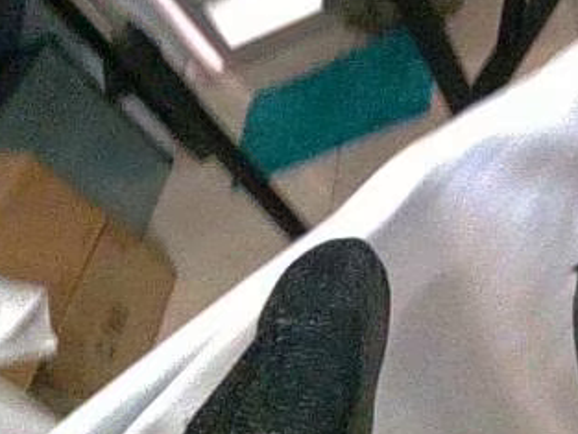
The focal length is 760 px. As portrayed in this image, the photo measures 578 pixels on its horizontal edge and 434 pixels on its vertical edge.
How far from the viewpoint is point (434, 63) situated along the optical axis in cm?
71.5

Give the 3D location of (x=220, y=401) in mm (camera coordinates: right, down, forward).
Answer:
(-6, 16, 68)

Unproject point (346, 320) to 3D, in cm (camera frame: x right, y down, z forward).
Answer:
(0.6, 1.0, 7.5)

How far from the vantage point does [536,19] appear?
77.5 cm

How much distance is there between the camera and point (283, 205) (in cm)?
70.8

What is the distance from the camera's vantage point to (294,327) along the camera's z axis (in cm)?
7.3

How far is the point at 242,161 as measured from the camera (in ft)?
2.220

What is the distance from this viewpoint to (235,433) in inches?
2.49

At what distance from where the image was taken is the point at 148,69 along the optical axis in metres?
0.597

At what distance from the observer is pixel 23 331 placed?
2.127 feet

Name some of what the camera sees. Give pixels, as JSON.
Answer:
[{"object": "cloth", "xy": [556, 187]}]

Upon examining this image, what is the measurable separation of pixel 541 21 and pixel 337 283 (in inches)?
30.44
